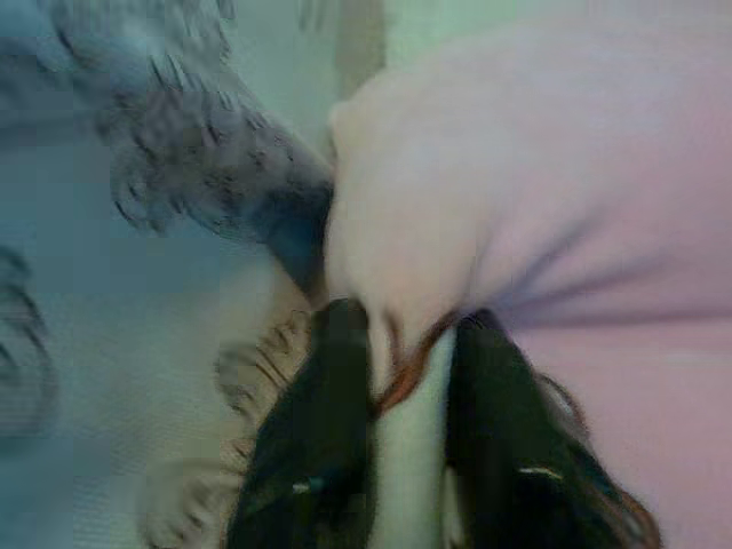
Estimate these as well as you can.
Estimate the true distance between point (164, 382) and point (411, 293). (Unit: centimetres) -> 6.0 cm.
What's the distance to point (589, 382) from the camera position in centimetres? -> 9.6 cm.
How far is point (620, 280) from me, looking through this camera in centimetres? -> 9.7 cm.
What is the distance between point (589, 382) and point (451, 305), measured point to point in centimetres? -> 4.1 cm.
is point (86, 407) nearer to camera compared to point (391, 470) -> No.
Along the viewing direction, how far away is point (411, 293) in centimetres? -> 7.7 cm.
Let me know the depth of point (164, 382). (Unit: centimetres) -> 10.1 cm.
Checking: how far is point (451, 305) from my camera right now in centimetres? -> 7.7 cm.
